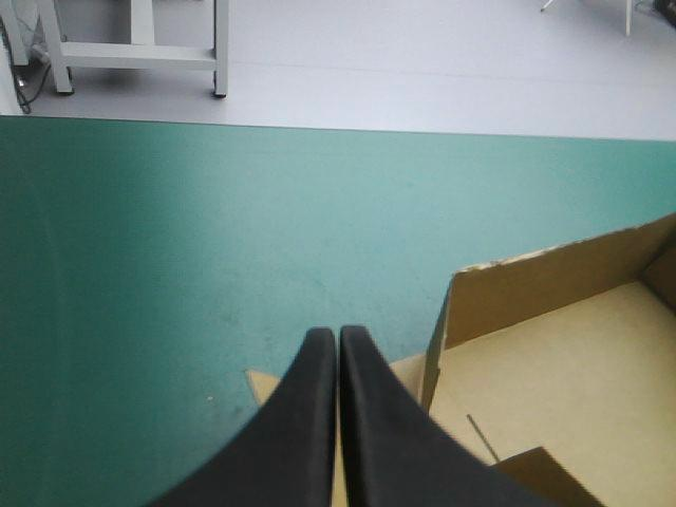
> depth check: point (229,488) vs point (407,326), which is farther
point (407,326)
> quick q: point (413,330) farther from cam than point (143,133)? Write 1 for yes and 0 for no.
0
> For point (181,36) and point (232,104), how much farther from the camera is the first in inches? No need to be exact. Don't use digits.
thirteen inches
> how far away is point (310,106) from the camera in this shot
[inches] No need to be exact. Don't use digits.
eighty-five inches
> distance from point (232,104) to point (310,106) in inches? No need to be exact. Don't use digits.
twelve inches
